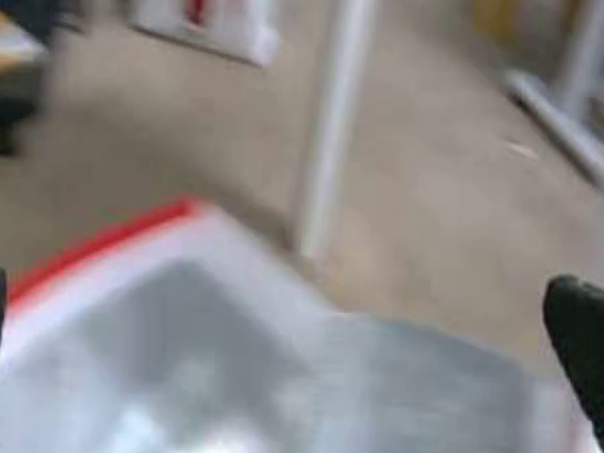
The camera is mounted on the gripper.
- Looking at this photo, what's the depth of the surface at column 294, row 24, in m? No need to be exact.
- 1.62 meters
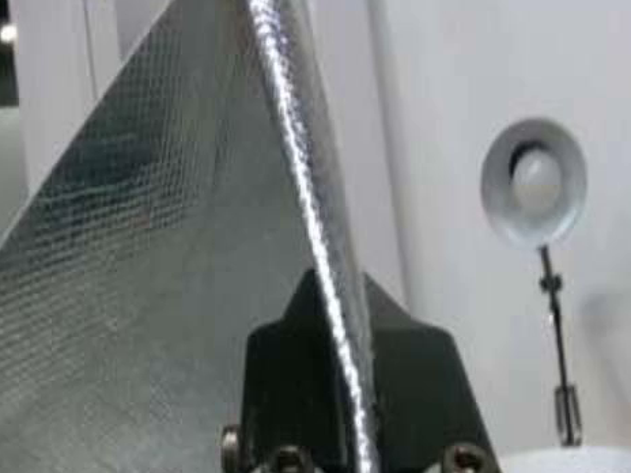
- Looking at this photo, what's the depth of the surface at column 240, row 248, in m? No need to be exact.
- 0.16 meters
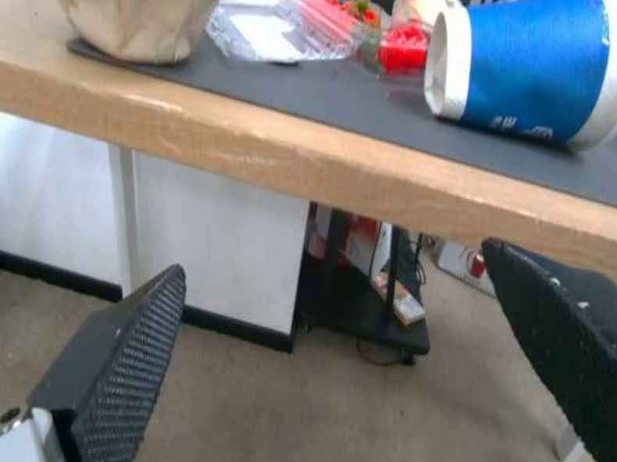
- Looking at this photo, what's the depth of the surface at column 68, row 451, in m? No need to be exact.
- 0.07 meters
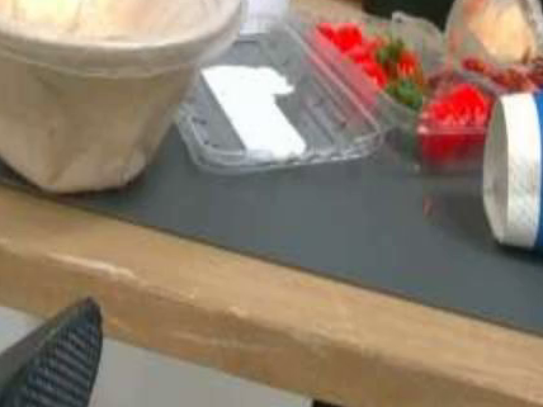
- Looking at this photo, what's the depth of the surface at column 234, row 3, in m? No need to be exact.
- 0.26 meters
